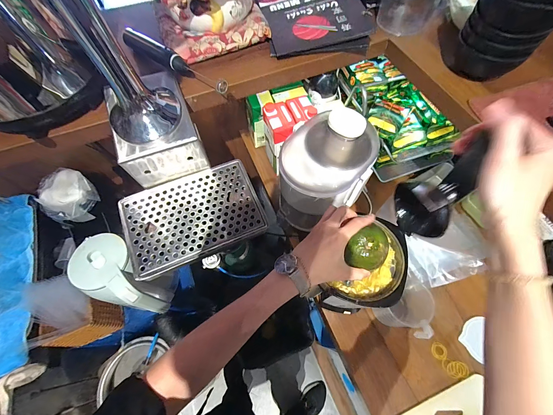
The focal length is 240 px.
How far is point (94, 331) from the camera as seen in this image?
2.107 feet

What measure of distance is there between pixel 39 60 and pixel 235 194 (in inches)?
13.95

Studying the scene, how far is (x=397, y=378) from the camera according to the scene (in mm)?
521

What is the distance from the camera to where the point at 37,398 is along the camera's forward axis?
60.7 centimetres

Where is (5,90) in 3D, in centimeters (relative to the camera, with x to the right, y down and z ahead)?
(-41.6, -17.9, 37.2)

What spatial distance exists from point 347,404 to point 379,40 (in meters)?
1.38

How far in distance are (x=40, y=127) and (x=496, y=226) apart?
64.4 centimetres

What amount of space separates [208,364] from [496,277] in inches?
12.54

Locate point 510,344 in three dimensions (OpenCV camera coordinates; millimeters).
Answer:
(208, 122, 215)

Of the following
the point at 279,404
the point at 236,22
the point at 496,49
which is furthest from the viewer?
the point at 279,404

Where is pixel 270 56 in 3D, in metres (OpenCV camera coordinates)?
(-0.012, -0.299, 0.479)

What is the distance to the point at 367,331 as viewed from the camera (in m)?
0.56

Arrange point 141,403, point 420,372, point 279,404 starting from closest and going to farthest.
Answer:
point 141,403, point 420,372, point 279,404

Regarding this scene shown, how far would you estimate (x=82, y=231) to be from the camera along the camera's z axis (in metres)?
0.75

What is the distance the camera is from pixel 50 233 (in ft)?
2.55

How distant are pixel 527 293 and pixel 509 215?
6.8 cm

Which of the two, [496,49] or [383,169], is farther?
[383,169]

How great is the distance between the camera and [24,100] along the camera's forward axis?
0.42 meters

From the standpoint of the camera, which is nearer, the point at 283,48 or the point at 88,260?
the point at 283,48

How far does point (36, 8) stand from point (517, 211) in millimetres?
629

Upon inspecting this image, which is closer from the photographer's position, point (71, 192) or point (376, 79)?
point (376, 79)

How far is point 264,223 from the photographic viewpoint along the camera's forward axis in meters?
0.44

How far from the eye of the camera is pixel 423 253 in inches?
24.74
